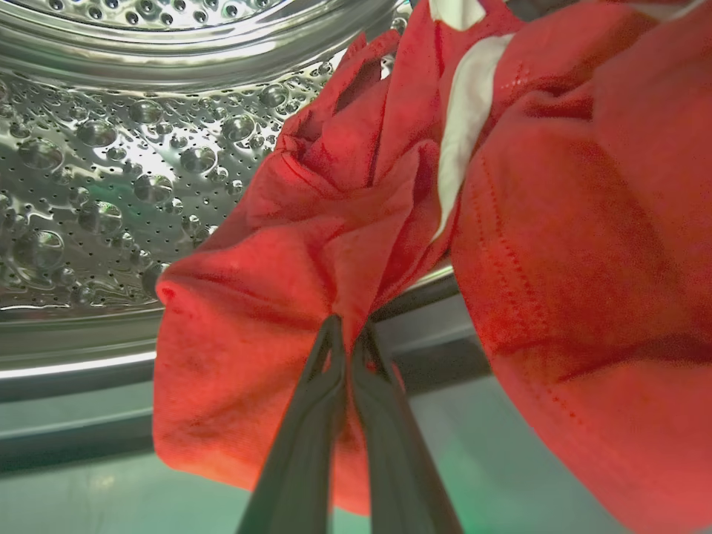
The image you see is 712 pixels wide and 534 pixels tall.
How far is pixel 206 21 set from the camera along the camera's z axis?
271 millimetres

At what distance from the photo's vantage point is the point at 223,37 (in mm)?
277

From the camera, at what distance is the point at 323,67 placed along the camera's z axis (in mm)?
284

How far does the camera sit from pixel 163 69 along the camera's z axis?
27.6 centimetres

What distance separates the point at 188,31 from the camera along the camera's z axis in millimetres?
271

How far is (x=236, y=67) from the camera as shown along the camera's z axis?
0.942 ft
